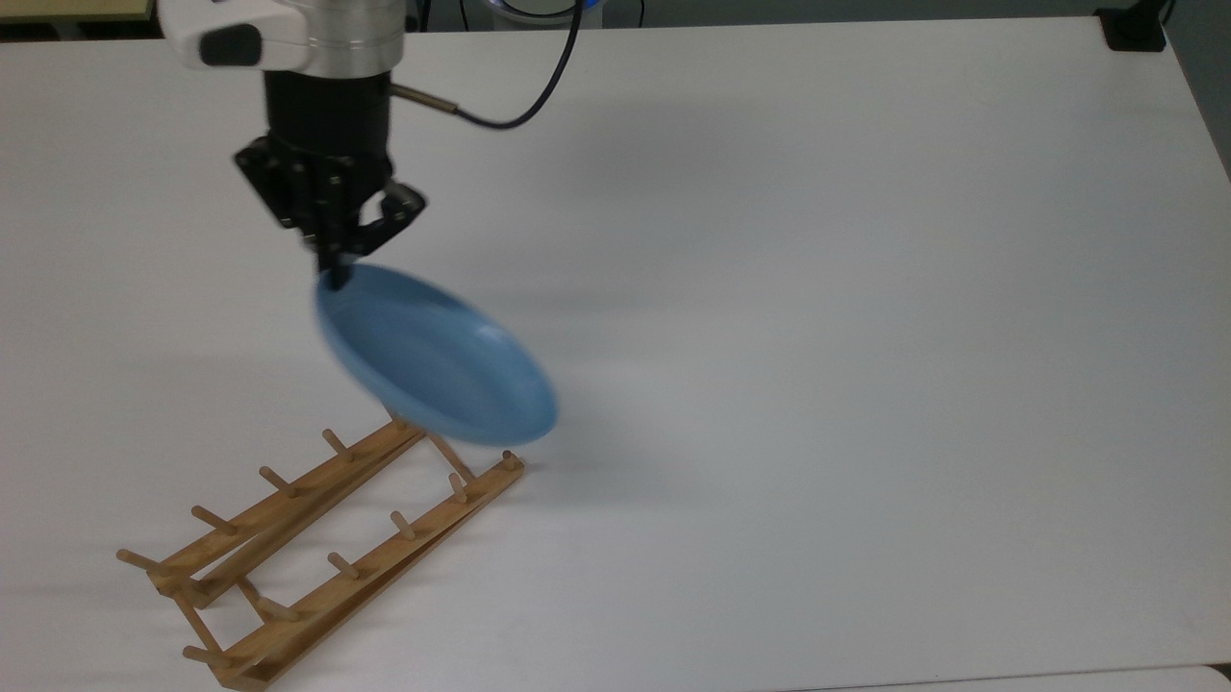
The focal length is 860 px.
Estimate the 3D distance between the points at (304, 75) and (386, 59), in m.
0.052
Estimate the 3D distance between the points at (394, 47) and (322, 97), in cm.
5.1
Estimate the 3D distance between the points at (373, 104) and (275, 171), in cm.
11.7
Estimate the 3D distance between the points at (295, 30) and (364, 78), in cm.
6.9
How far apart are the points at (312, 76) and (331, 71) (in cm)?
3.6
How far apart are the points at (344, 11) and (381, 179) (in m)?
0.117
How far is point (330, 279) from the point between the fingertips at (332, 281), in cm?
1.7
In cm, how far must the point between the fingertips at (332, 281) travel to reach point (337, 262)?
2.8
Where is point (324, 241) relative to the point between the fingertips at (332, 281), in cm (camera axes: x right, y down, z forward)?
0.3, -2.6, -2.6
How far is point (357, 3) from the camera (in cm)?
45.7
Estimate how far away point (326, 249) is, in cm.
60.9
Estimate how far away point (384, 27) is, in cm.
47.8
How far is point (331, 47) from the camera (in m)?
0.468
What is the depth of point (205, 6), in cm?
44.8
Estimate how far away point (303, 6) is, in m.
0.450
